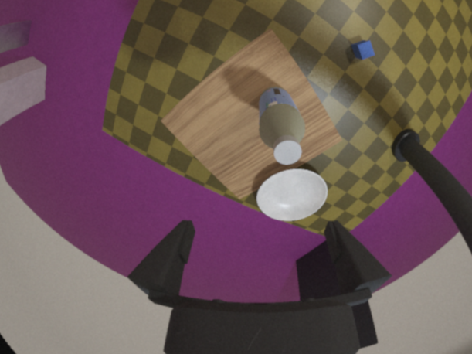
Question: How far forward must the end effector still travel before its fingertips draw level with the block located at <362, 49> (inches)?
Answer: I'd say 10.5in.

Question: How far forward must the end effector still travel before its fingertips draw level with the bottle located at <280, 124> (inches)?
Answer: Looks like 5.4in.

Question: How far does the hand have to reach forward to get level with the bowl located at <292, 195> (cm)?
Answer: Approx. 29.8cm.

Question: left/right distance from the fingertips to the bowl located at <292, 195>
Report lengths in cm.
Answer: 9.2cm right.

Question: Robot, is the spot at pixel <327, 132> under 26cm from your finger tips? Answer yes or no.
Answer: No

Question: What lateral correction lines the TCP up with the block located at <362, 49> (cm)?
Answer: It's 19.2cm right.

